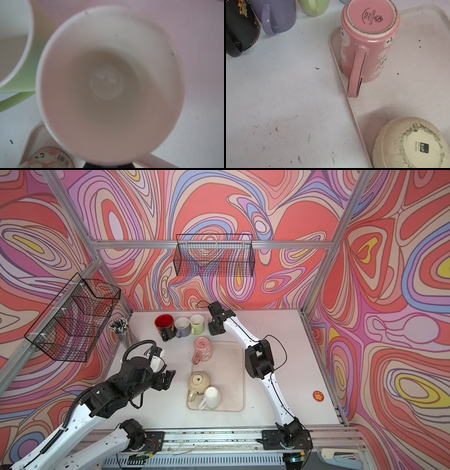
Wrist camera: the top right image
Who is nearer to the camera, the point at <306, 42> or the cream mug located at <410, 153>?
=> the cream mug located at <410, 153>
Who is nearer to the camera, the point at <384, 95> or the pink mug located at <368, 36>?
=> the pink mug located at <368, 36>
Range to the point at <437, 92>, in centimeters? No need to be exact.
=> 35 cm
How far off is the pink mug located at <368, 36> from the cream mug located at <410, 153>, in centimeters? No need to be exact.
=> 15 cm
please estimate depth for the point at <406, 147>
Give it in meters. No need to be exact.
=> 0.22 m
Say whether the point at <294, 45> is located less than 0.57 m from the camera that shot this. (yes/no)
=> yes
